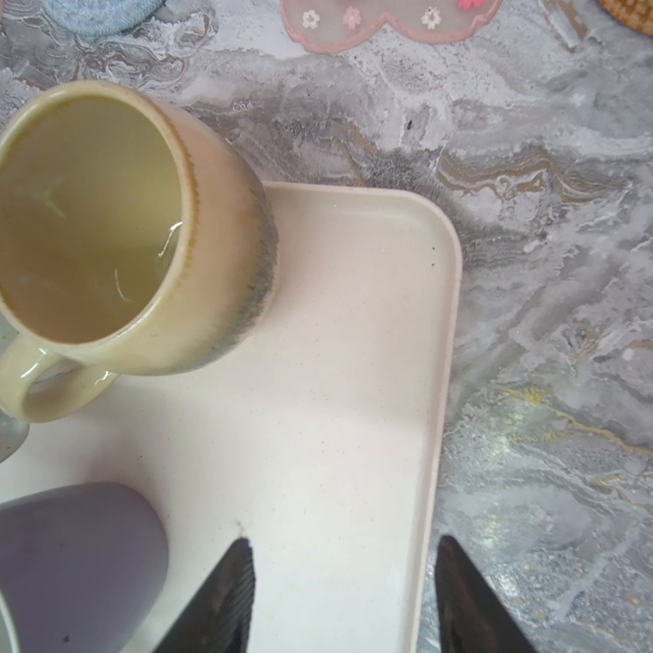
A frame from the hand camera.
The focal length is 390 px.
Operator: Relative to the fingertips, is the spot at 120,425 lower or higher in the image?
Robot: The spot at 120,425 is higher in the image.
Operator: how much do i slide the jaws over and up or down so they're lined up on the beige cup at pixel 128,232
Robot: The offset is 10.0 centimetres to the left and 4.6 centimetres up.
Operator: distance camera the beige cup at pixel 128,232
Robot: The depth is 18.7 centimetres.
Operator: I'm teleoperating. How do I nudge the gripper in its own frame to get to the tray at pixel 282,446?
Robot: The hand-frame displacement from the fingertips to the tray at pixel 282,446 is 2.9 centimetres to the left, 5.1 centimetres down and 9.7 centimetres forward.
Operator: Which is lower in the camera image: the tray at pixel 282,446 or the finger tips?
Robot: The finger tips are lower in the camera image.
